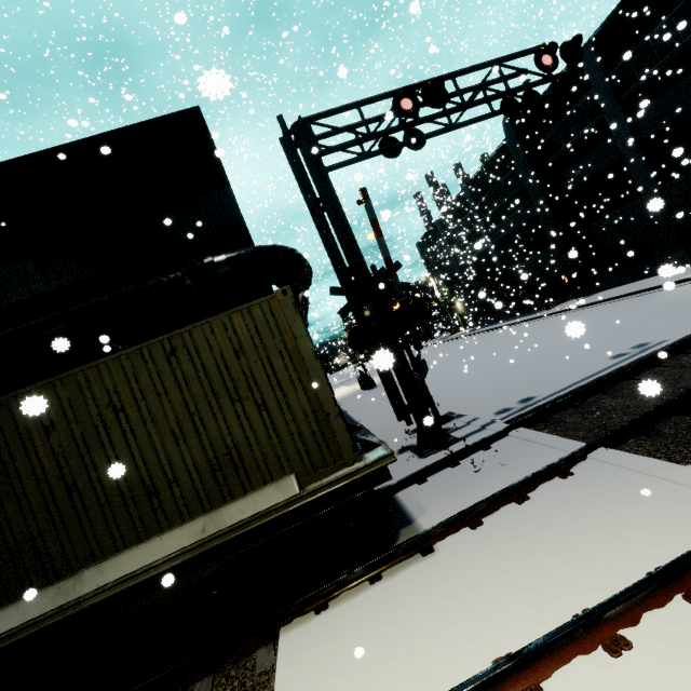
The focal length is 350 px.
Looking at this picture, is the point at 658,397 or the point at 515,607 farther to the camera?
the point at 658,397

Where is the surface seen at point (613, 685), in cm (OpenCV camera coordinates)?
(188, 238, 242)

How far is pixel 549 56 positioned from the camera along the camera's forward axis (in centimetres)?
905

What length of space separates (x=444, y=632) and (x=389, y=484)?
4.06 metres

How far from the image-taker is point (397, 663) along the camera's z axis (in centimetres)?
326

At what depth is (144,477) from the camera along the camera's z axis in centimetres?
447

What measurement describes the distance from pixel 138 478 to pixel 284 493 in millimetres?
1901

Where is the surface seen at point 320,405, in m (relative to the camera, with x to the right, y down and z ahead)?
(-0.36, 0.84, 4.85)

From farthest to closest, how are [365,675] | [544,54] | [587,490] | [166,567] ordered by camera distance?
[544,54] > [587,490] > [166,567] > [365,675]

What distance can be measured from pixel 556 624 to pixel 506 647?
0.48 metres

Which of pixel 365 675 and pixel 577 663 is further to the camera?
pixel 365 675

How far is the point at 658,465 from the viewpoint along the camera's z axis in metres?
4.41

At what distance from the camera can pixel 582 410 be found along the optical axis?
7270 mm

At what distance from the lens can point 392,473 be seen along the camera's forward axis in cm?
796

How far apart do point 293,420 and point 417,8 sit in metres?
6.16

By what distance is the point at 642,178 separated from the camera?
2105 centimetres

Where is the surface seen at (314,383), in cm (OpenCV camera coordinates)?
(-40, 50, 449)

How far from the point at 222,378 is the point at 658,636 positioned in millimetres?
4849

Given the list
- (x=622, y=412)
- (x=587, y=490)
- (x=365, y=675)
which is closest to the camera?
(x=365, y=675)

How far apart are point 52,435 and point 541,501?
21.3 ft

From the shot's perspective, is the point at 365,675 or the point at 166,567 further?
the point at 166,567

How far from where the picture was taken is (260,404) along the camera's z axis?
4.72 meters

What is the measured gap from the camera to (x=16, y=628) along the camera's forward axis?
3979 millimetres
